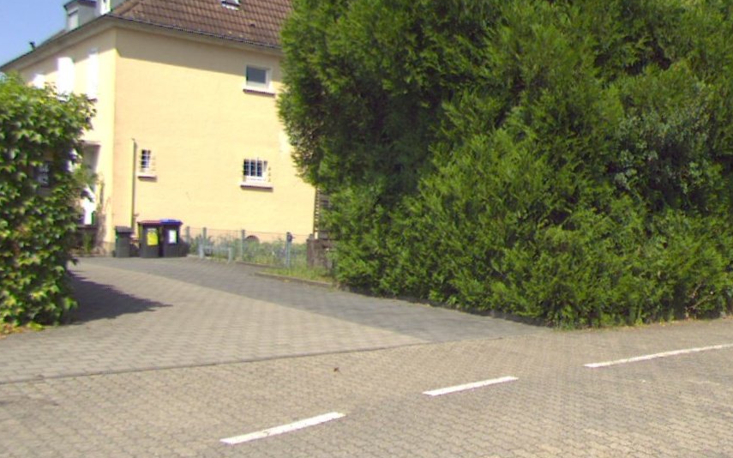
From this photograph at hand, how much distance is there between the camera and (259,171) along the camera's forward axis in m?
28.4

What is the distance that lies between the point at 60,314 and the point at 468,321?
500cm

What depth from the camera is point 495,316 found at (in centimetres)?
1202

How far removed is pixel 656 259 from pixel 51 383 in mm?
7894

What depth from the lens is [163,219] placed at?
25810 millimetres

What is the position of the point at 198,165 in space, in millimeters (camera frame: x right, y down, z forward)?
(-4922, -1809, 26753)

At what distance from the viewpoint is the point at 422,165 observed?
42.7ft

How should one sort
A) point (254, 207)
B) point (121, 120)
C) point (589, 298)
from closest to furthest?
1. point (589, 298)
2. point (121, 120)
3. point (254, 207)

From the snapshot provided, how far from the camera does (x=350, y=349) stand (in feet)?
30.1

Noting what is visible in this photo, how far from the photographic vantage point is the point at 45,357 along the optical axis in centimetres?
847

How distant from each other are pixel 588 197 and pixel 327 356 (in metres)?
4.68

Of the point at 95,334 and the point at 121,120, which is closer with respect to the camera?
the point at 95,334

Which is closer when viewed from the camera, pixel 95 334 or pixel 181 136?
pixel 95 334

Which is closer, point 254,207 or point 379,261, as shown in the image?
point 379,261

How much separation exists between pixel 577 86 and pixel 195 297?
265 inches

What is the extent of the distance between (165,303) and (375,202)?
3.68m

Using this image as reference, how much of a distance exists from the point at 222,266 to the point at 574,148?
12.3 m

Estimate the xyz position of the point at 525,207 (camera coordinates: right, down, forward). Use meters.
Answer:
(2.14, -0.29, 11.33)

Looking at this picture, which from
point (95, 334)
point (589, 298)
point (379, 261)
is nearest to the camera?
point (95, 334)

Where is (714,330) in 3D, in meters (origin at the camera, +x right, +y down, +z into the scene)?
(4.68, 1.32, 10.91)

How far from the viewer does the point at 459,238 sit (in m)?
12.4

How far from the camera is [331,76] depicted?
13882 mm

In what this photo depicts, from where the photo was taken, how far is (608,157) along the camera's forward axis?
11.5 metres
